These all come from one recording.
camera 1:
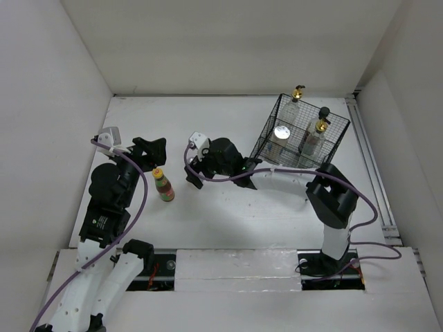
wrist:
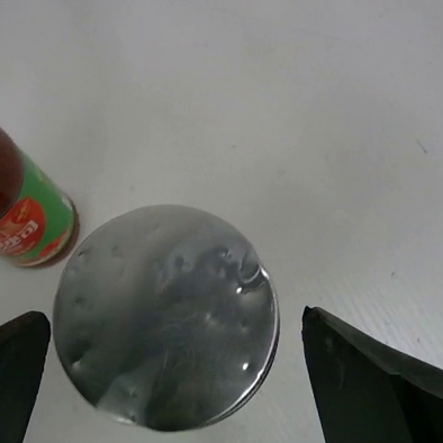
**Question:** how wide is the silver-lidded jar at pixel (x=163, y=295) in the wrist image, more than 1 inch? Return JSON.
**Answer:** {"answer": true}

